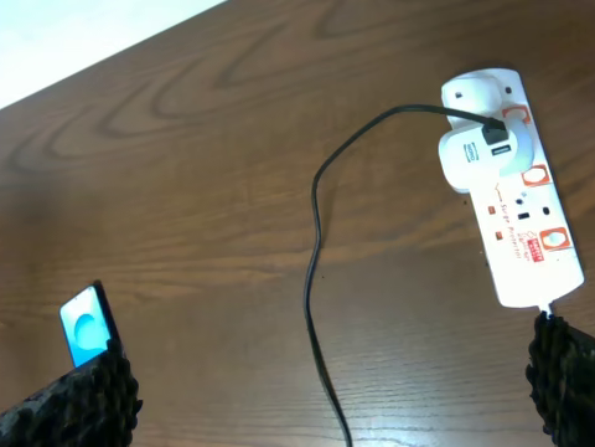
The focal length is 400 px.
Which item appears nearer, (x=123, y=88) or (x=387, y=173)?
(x=387, y=173)

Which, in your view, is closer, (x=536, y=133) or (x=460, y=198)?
(x=536, y=133)

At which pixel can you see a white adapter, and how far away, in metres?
[475, 157], 0.311 metres

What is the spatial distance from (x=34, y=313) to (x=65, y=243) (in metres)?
0.11

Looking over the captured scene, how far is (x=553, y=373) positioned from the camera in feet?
0.26

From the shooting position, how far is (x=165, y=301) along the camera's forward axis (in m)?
0.49

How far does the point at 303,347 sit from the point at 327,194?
6.23 inches

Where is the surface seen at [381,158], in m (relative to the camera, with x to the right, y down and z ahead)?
(0.084, -0.065, 0.399)

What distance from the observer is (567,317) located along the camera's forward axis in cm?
31.6

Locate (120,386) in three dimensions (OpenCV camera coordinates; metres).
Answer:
(-0.041, 0.038, 0.094)

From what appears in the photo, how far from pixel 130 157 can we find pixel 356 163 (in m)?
0.31

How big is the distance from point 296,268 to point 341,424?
15.6 cm

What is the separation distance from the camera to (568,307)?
317mm

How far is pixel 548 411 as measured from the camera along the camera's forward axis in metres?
0.08

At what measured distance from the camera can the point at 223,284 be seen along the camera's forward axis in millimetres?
458

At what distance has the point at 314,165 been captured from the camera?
16.89 inches

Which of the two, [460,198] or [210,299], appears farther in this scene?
[210,299]

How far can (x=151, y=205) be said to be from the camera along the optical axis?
1.690 feet
